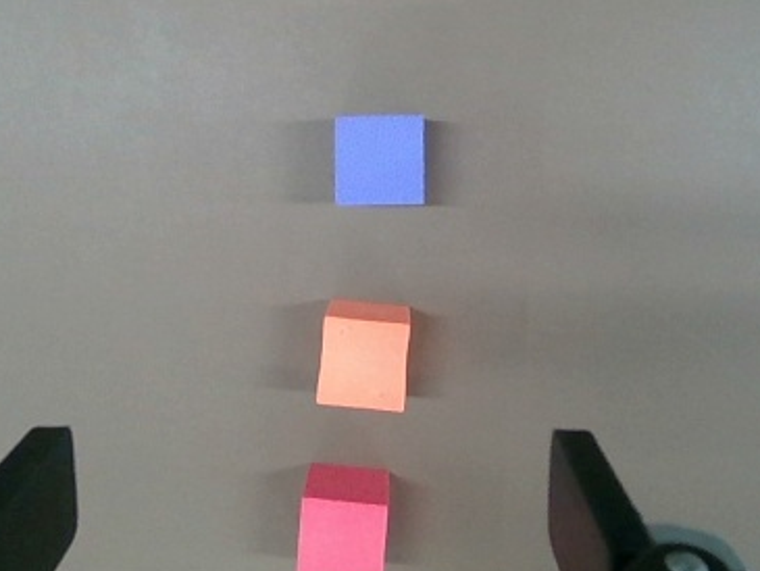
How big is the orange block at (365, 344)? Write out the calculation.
Physical size: about 7.6 cm
Opposite edges: (360, 408), (369, 302)
Size in pixels = sqrt((369 - 360)^2 + (408 - 302)^2) = 106 px
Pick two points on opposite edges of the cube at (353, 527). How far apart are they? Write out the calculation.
Physical size: about 6.0 cm
Opposite edges: (301, 523), (386, 530)
Size in pixels = sqrt((386 - 301)^2 + (530 - 523)^2) = 85 px
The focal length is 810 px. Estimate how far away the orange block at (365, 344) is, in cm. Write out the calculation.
Depth = focal length * physical size / size in pixels = 810 * 7.6 / 106 = 58.1 cm
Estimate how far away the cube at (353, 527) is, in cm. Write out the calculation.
Depth = focal length * physical size / size in pixels = 810 * 6.0 / 85 = 57.2 cm
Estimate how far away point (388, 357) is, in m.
0.551
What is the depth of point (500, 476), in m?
0.615
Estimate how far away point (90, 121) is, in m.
0.611
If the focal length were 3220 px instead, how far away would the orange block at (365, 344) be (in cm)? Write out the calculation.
Depth = focal length * physical size / size in pixels = 3220 * 7.6 / 106 = 230.9 cm
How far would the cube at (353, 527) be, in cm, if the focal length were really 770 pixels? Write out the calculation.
Depth = focal length * physical size / size in pixels = 770 * 6.0 / 85 = 54.4 cm
